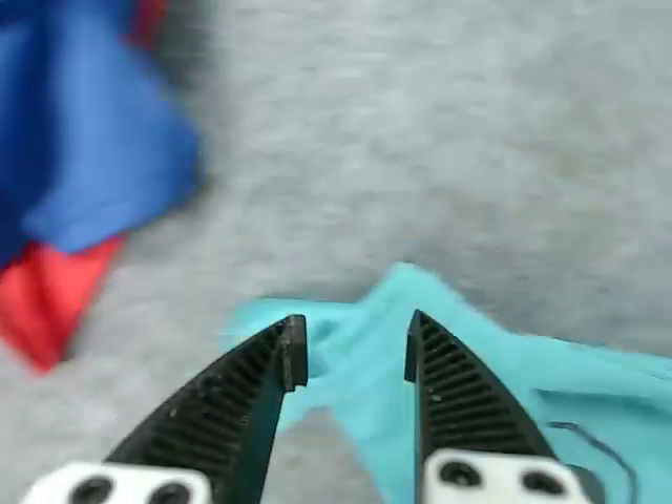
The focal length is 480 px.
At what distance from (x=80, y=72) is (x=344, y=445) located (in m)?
0.182

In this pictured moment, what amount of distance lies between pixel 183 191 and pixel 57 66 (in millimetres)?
60

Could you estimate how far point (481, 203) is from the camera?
0.203 meters

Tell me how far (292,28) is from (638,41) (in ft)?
0.474

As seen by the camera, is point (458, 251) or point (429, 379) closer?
point (429, 379)

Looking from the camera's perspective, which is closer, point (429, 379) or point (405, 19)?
point (429, 379)

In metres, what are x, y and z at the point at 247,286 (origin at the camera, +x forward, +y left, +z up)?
(0.200, 0.032, -0.016)

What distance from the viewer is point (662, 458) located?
0.194m

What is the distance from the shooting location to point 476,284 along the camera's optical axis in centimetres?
20.7

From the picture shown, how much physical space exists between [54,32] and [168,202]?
0.227 ft

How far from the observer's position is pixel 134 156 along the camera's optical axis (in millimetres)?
171

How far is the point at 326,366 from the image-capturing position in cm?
19.6

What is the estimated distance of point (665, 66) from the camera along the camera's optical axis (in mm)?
201

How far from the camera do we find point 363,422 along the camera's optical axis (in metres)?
0.197

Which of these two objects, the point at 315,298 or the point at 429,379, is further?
the point at 315,298

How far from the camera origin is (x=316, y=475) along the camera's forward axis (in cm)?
21.3

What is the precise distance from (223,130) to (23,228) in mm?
84

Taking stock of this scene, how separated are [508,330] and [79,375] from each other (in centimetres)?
18.5

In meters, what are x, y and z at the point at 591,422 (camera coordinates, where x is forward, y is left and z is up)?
(0.193, -0.108, -0.070)

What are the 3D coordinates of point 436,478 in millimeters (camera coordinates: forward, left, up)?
(73, -17, -35)

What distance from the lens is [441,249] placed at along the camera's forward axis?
0.670ft
